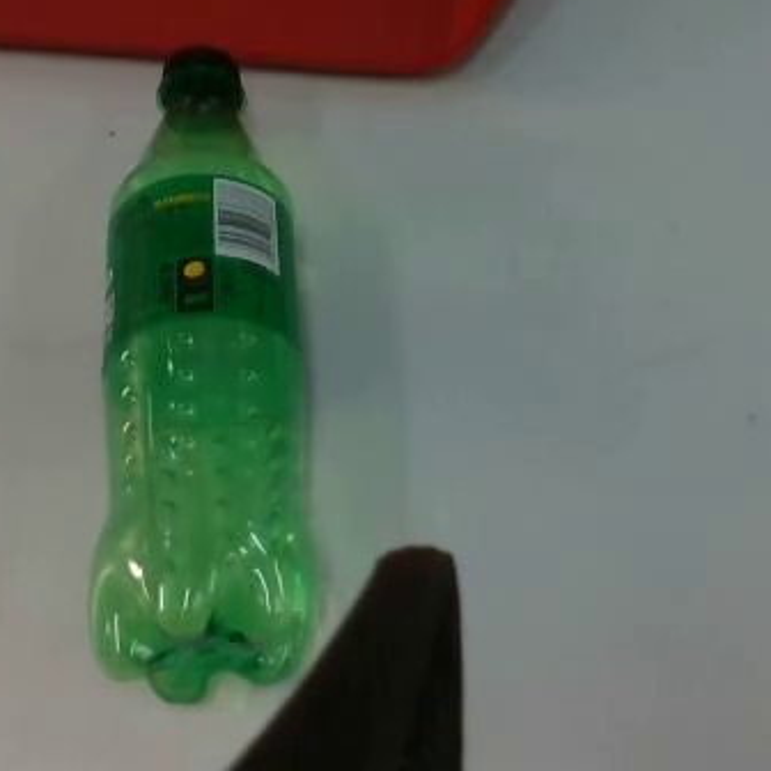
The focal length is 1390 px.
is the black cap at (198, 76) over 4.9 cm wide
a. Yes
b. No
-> b
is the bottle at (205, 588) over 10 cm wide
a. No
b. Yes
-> a
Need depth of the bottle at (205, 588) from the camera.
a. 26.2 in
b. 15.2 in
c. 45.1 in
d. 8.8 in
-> b
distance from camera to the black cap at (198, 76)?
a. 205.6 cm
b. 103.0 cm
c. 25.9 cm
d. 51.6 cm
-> d
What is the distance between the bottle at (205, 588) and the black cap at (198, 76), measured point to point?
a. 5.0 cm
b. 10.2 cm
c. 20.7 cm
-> c
